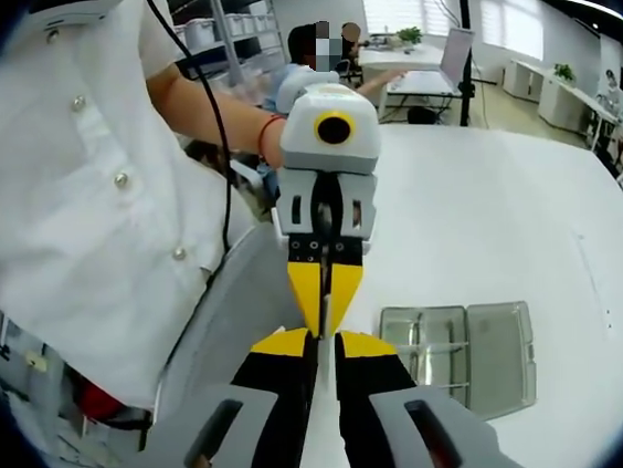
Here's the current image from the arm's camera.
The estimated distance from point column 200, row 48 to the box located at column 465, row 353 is 81.7 in.
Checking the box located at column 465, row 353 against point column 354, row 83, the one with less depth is the box located at column 465, row 353.
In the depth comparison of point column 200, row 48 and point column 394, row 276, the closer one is point column 394, row 276.
